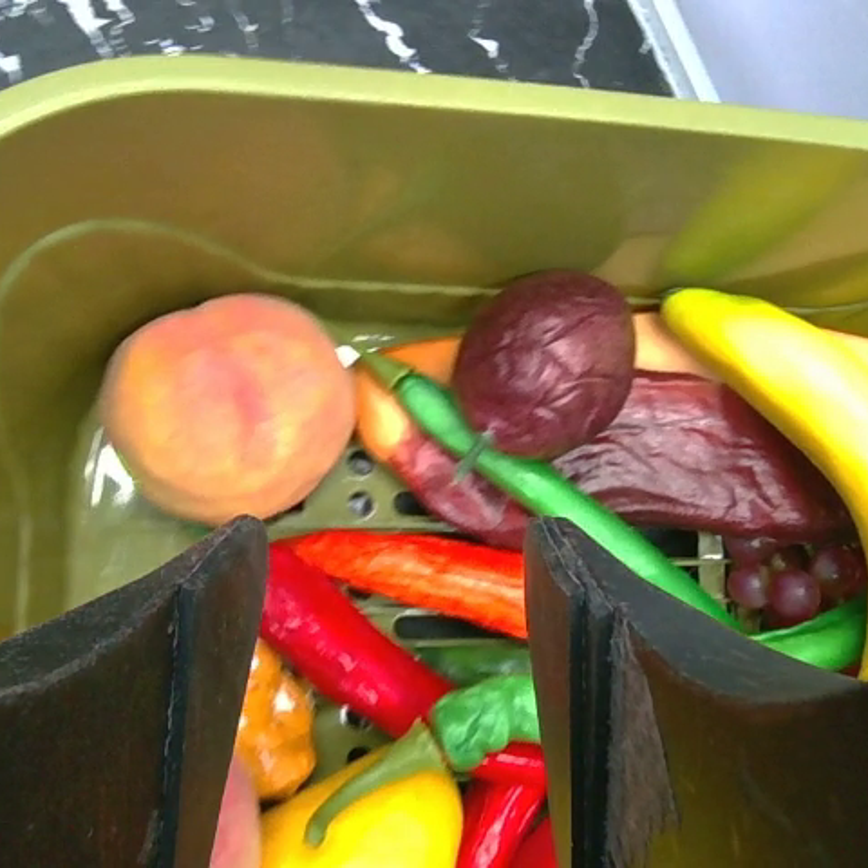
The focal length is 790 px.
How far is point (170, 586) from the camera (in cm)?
10.3
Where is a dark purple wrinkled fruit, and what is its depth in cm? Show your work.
Location: (550, 344)
Edges: (480, 432), (619, 293)
Size in pixels = √((619 − 480)² + (432 − 293)²) = 197 px
Real size ≈ 6.1 cm
Distance = focal length × real size ÷ size in pixels = 790 × 6.1 ÷ 197 = 24.5 cm
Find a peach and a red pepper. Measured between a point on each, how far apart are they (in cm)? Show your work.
Peach: pixel (225, 389), depth ≈ 22.3 cm
Red pepper: pixel (501, 809), depth ≈ 25.6 cm
Gap across the image ≈ 15.8 cm
Depth gap = 25.6 − 22.3 = 3.3 cm
Straight-line distance = √(gap across the image² + depth gap²) = √(15.8² + 3.3²) = 16.1 cm
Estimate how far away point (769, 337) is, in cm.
24.9
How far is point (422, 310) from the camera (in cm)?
28.6
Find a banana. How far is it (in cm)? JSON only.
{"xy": [794, 371], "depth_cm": 24.7}
